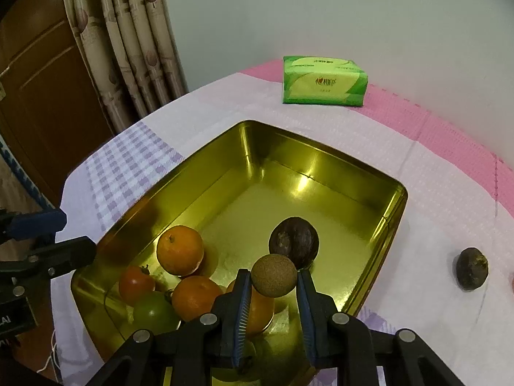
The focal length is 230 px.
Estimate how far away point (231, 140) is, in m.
0.218
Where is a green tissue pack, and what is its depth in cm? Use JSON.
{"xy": [313, 80], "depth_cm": 29.0}
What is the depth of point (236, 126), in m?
0.212
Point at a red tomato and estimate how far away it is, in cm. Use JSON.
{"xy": [135, 282], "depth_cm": 14.5}
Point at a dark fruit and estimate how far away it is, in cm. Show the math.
Location: (293, 239)
Edge pixels: (275, 228), (316, 254)
Apparent span = √((316 - 275)² + (254 - 228)²) = 49 px
Actual span ≈ 3.7 cm
Distance = focal length · actual span / apparent span = 230 · 3.7 / 49 = 17.4 cm
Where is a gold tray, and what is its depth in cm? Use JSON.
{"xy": [259, 175], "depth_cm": 23.4}
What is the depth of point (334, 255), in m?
0.178
